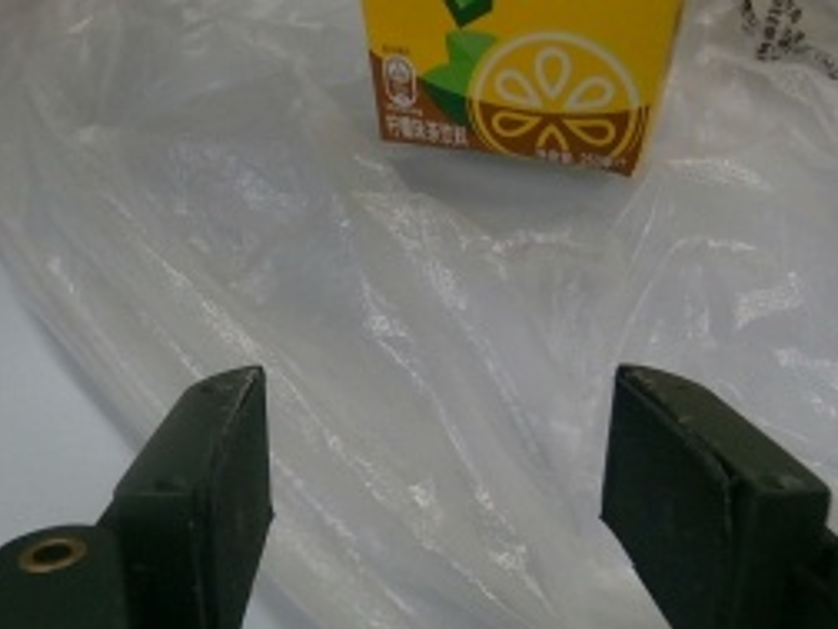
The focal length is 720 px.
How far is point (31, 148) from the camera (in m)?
0.234
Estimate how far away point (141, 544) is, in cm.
7.2
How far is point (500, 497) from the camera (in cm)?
15.2
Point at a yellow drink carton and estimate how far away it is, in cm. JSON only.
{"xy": [523, 78], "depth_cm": 16.4}
